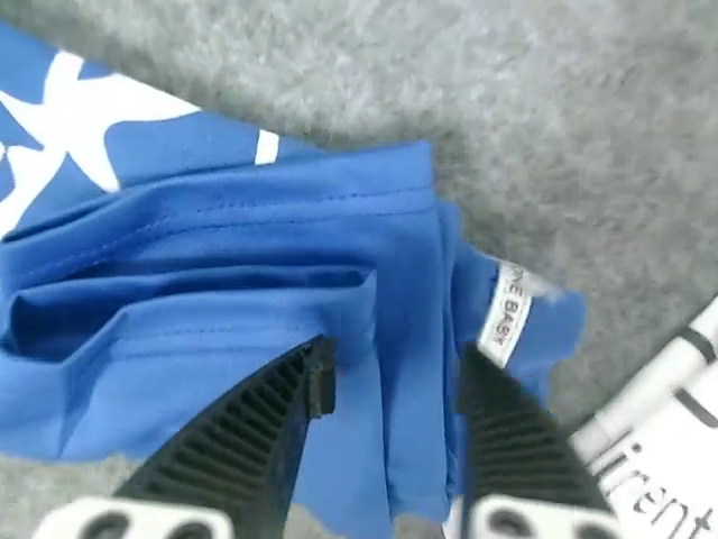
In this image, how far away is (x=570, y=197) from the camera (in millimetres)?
152

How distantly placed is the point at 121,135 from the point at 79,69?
1.7cm

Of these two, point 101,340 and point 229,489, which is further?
point 101,340

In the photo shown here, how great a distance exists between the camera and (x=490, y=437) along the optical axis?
0.308 feet

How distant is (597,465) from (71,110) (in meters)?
0.176

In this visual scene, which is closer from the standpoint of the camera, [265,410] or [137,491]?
[137,491]

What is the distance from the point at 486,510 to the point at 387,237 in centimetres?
7.2

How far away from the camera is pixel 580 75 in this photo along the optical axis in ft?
0.463

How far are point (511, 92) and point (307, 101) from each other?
5.6cm

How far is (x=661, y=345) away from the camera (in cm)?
17.1

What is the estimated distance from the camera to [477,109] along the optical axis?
14.2cm

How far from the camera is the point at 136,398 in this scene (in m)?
0.129

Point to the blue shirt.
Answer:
(223, 292)

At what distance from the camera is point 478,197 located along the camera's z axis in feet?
0.492

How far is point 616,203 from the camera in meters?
0.153

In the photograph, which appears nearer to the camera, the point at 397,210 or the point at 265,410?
the point at 265,410

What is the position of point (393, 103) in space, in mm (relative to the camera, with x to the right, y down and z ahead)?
(7, -46, 140)

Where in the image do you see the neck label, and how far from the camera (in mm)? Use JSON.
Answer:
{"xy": [505, 314], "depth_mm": 139}

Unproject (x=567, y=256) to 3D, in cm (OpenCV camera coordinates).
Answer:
(6.1, -0.4, 15.8)
